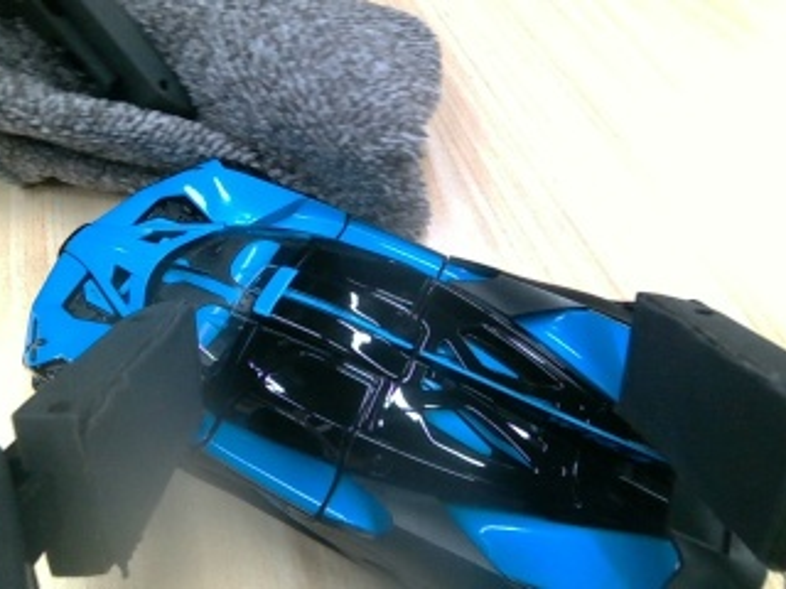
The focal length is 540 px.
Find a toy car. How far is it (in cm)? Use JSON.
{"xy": [413, 425], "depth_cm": 8.4}
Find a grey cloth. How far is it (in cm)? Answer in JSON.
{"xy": [310, 74], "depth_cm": 12.8}
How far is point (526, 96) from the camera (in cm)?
19.0
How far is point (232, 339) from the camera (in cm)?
9.3
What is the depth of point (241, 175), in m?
0.117
